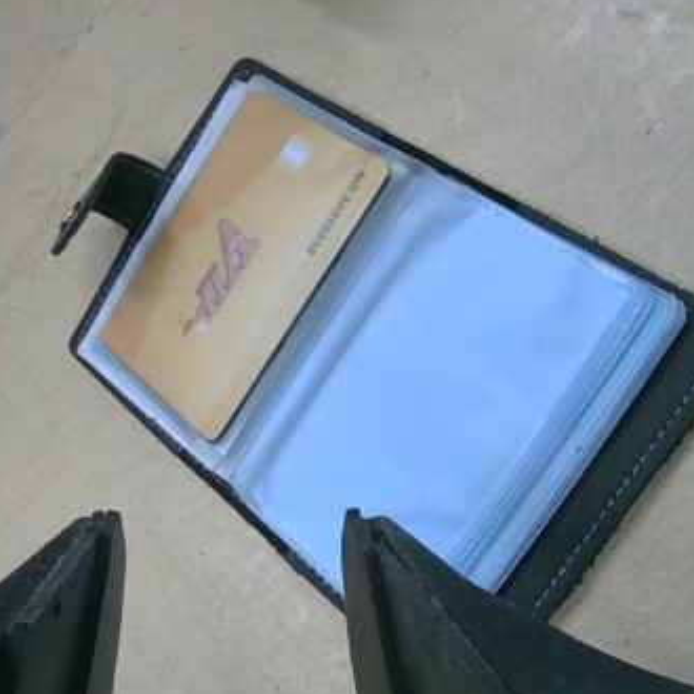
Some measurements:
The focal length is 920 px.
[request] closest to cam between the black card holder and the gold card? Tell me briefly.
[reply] The black card holder is nearer the lens.
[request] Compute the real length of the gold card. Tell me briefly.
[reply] About 9 cm, I think.
